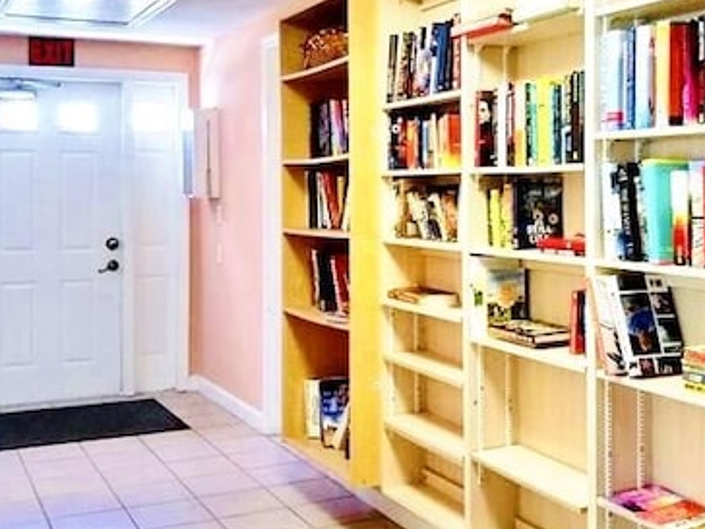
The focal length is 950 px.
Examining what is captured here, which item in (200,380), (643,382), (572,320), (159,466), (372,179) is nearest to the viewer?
(643,382)

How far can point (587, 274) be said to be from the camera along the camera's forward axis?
2466 mm

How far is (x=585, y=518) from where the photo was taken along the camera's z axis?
291 cm

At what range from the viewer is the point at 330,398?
13.8ft

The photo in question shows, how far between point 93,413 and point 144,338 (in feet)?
2.36

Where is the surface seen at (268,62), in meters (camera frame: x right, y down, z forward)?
(-0.46, -1.09, 5.12)

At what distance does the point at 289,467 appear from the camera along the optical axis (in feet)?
15.3

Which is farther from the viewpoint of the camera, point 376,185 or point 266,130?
point 266,130

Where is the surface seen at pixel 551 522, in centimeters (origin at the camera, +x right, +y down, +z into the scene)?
(64, 83, 309)

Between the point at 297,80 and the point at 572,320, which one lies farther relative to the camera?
the point at 297,80

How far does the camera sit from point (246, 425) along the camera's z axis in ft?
18.0

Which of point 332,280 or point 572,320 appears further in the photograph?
point 332,280

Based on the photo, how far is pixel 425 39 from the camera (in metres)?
3.30

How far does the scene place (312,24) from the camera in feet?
13.8

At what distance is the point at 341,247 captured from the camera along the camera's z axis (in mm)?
4172

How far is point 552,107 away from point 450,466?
5.25 feet

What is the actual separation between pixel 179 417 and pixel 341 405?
6.02 feet

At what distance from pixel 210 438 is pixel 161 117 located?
2295mm

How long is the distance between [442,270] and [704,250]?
1.58 metres

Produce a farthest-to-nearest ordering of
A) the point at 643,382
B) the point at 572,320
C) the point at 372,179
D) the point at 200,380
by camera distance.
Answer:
the point at 200,380, the point at 372,179, the point at 572,320, the point at 643,382

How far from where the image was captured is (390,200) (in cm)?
359

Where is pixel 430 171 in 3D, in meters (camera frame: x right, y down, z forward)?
(0.27, -0.32, 3.21)

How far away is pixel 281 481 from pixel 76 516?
0.91 meters
